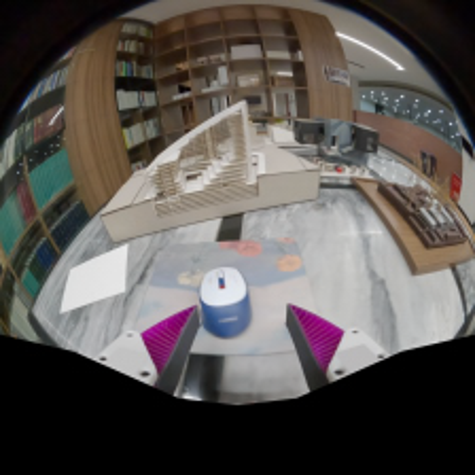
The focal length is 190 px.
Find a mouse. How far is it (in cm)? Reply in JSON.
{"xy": [225, 302], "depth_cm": 20.4}
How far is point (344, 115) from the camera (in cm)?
191.3
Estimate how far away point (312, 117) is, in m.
2.045
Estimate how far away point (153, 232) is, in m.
0.407
